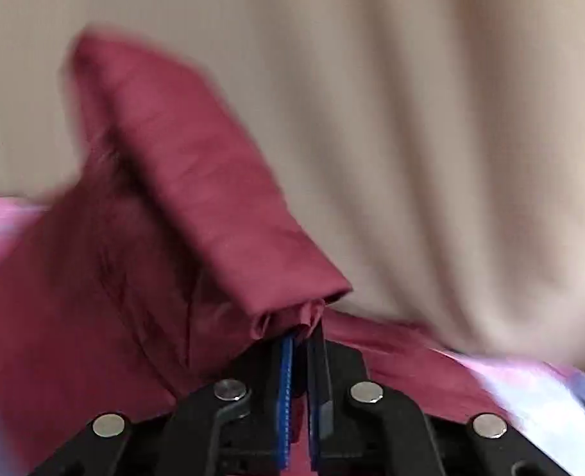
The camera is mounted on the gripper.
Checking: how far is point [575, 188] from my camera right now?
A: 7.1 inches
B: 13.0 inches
B
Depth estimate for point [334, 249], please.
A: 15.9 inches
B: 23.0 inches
A
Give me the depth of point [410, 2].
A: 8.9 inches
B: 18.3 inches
A
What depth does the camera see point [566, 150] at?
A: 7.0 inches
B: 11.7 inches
B
